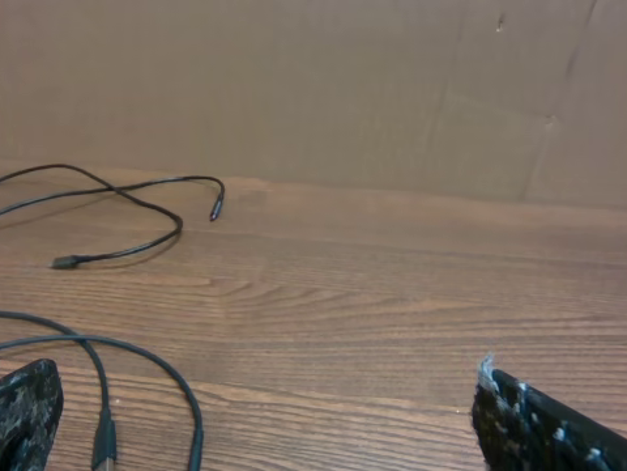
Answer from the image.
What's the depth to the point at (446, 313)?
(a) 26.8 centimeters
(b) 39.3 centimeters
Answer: (b)
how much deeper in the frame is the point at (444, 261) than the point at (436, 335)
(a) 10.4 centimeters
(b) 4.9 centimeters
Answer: (a)
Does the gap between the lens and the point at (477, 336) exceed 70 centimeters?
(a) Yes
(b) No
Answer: (b)
